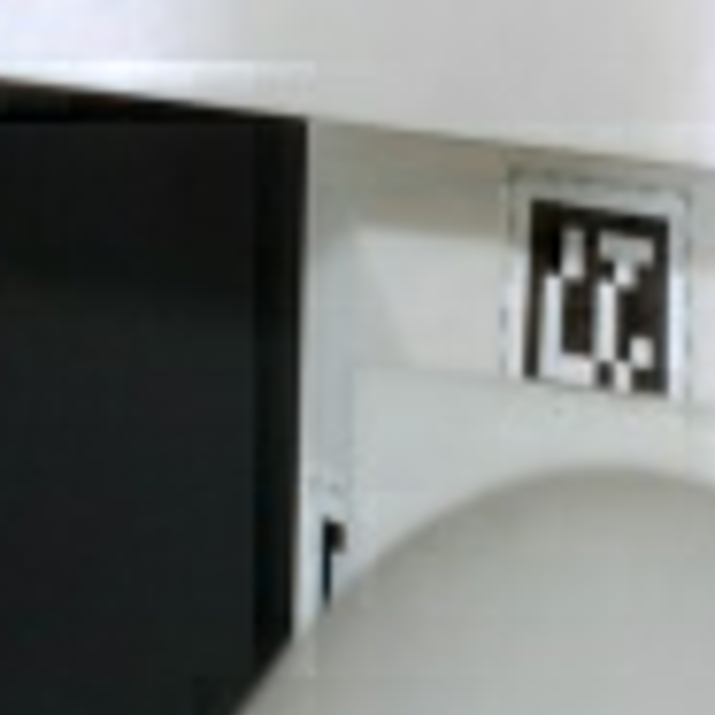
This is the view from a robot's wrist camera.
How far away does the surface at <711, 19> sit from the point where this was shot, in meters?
It's roughly 0.146 meters from the lens.
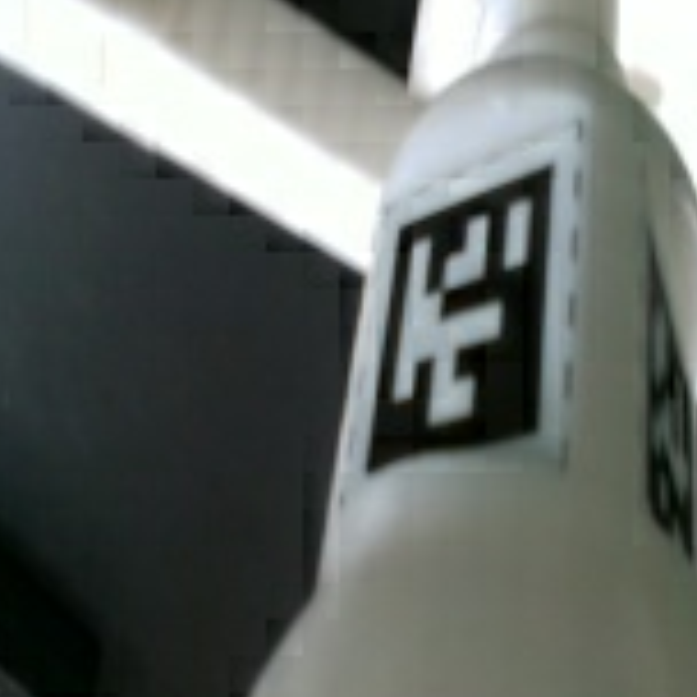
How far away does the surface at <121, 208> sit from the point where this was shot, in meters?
It's roughly 0.272 meters from the lens.
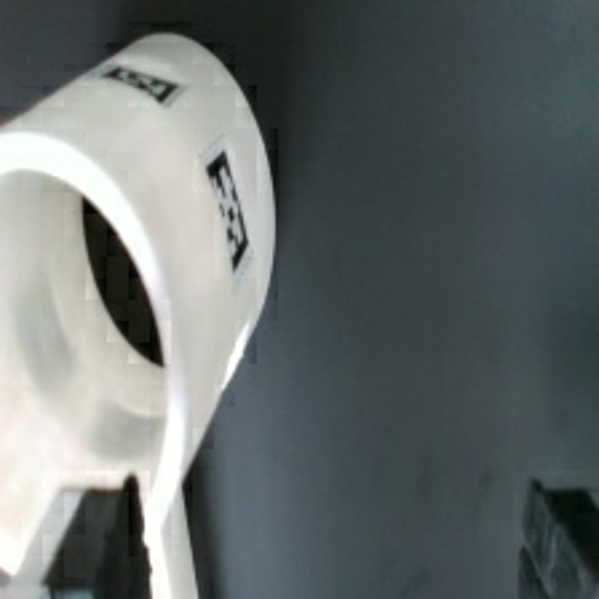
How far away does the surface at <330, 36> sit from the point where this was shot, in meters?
It's roughly 0.177 meters from the lens.
